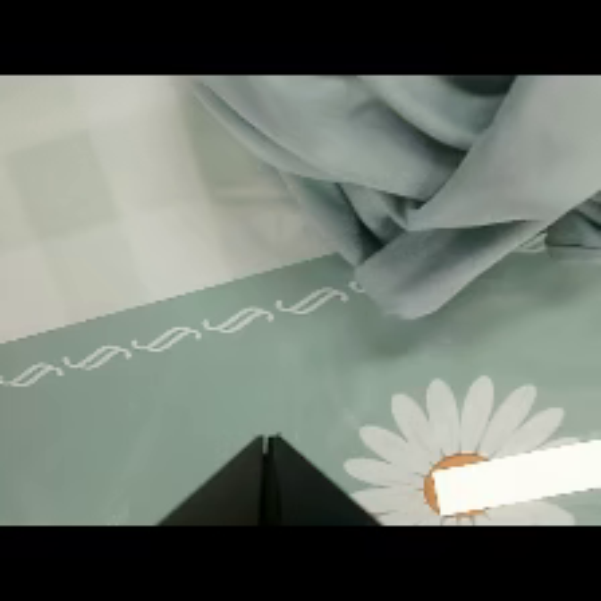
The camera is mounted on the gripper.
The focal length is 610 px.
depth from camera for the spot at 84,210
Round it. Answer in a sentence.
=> The depth at the spot at 84,210 is 29 centimeters.
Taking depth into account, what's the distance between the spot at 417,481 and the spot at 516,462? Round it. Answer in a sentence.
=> The actual distance between the spot at 417,481 and the spot at 516,462 is close to 5 centimeters.
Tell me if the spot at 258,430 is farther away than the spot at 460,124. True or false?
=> true
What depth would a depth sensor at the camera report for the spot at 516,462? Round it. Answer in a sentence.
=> The photo places the spot at 516,462 at a depth of 33 centimeters.
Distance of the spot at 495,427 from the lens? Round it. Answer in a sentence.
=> In camera coordinates, the spot at 495,427 has a depth of 33 centimeters.
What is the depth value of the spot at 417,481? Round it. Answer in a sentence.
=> The range from the camera to the spot at 417,481 is 34 centimeters.
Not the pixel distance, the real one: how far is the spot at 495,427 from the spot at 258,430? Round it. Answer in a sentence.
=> The distance from the spot at 495,427 to the spot at 258,430 is 12 centimeters.
